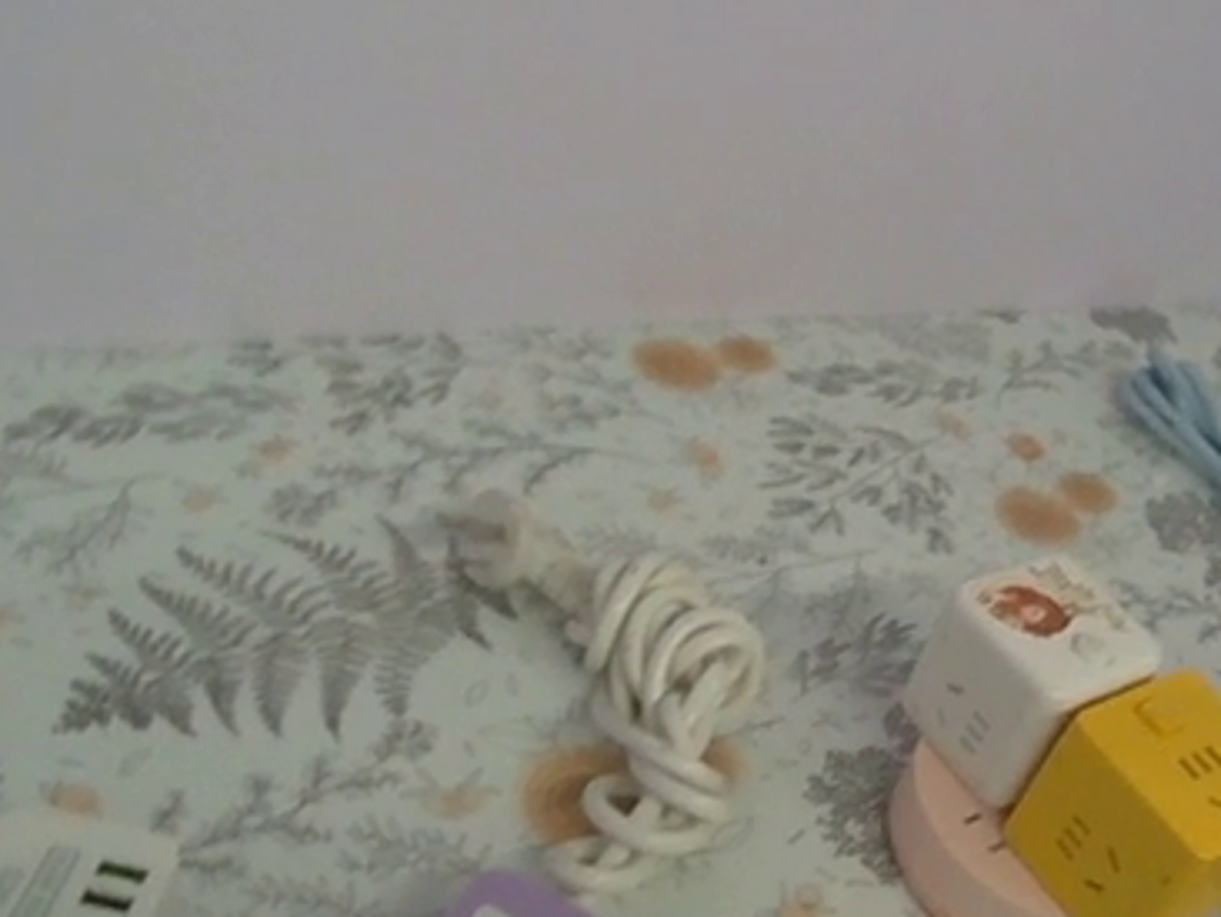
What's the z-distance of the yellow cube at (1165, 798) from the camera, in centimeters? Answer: approximately 41.9 cm
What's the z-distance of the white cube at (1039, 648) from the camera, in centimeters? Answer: approximately 45.4 cm
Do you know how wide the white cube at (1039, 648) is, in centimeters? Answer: approximately 5.4 cm
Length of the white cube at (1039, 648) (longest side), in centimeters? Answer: approximately 7.6 cm
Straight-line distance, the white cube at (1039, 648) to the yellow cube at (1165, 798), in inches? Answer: approximately 2.5 in
